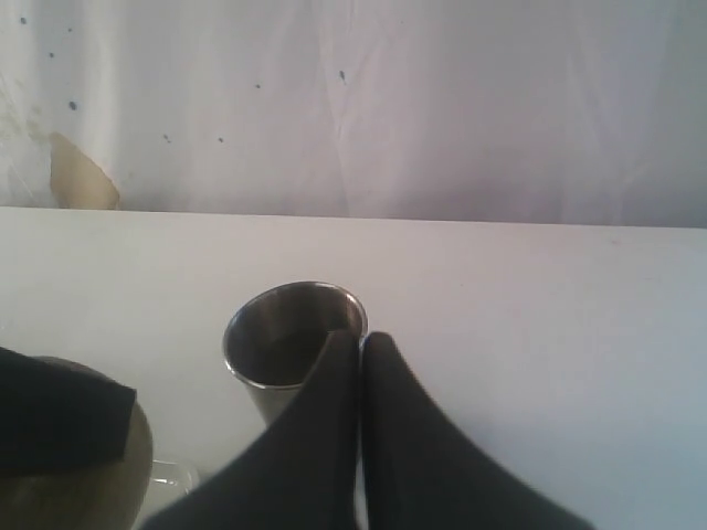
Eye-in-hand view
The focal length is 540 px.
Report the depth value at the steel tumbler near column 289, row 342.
Approx. 39.3 cm.
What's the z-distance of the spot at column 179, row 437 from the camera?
Approx. 44.4 cm.
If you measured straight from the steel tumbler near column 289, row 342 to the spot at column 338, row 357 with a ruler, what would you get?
Approx. 29.8 cm.
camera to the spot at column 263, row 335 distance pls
Approx. 37.9 cm.
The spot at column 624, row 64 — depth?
Approx. 55.6 cm.
